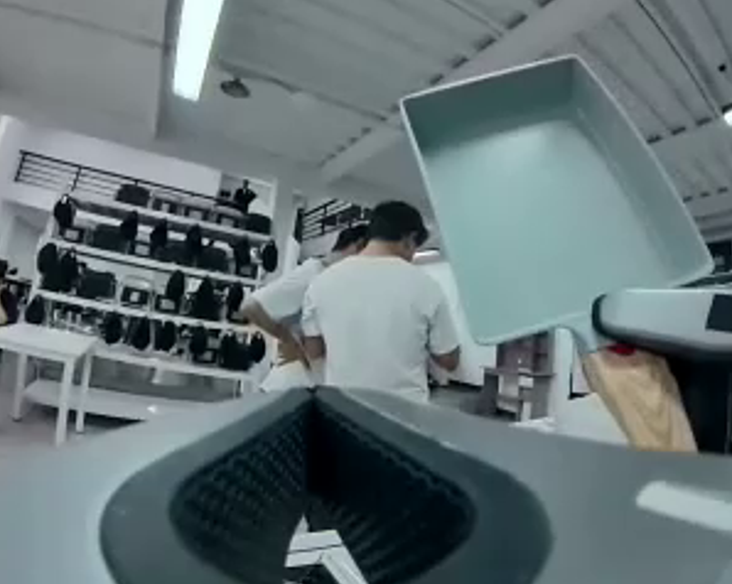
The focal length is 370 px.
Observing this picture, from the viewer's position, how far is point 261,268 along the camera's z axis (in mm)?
3419

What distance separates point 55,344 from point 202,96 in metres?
2.256

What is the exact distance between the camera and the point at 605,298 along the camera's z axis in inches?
7.49

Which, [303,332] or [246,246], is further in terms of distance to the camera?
[246,246]

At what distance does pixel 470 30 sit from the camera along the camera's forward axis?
183.8 cm

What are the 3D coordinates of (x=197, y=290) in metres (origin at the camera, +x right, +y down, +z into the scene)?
(-1.446, 0.028, 3.025)

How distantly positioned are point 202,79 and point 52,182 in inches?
262.30

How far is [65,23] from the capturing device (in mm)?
1578

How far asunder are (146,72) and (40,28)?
88.5 cm

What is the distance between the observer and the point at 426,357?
1.241m

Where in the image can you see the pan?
[549, 195]

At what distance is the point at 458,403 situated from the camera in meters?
5.673

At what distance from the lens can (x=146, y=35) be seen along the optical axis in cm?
174.6

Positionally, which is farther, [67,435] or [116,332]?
[116,332]

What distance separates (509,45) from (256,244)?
102.36 inches

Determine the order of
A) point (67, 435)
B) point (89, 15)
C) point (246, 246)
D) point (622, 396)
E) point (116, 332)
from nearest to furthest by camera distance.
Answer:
point (622, 396) < point (89, 15) < point (67, 435) < point (116, 332) < point (246, 246)

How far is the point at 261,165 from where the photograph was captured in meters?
3.726

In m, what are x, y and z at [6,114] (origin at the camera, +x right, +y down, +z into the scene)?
(-3.477, -1.559, 2.304)
